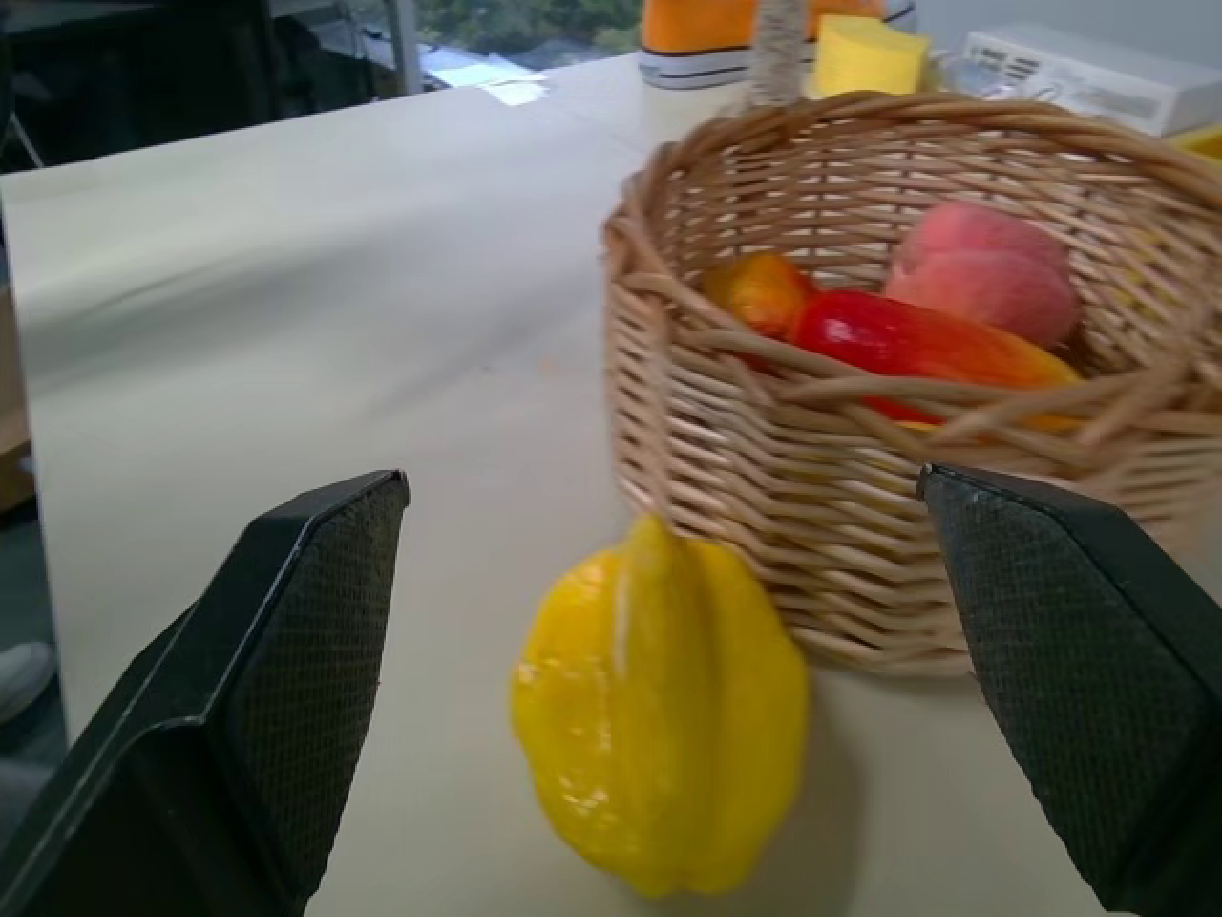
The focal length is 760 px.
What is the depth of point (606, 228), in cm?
23.4
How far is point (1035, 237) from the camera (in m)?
0.274
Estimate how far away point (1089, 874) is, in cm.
6.8
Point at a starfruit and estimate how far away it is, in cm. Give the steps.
Location: (659, 677)
Opposite edges: (579, 851), (746, 568)
Apparent span = √((746 − 579)² + (851 − 568)²) = 329 px
Real span ≈ 7.7 cm
Depth = focal length × real span / apparent span = 760 × 7.7 / 329 = 17.8 cm
